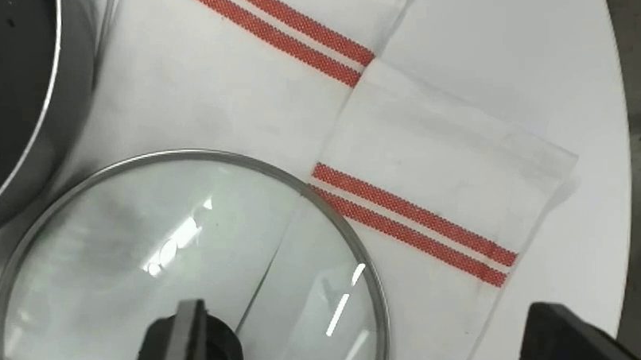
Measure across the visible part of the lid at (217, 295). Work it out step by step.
Real size ≈ 24.2 cm
Edges: (5, 269), (386, 316)
Size in the image = √((386 − 5)² + (316 − 269)²) = 384 px
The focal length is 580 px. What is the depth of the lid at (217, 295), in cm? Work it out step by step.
Depth = focal length × real size / size in the image = 580 × 24.2 / 384 = 36.6 cm
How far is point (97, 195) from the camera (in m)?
0.361
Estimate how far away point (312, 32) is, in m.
0.346
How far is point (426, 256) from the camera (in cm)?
37.0
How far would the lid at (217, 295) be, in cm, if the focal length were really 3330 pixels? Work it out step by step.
Depth = focal length × real size / size in the image = 3330 × 24.2 / 384 = 209.9 cm
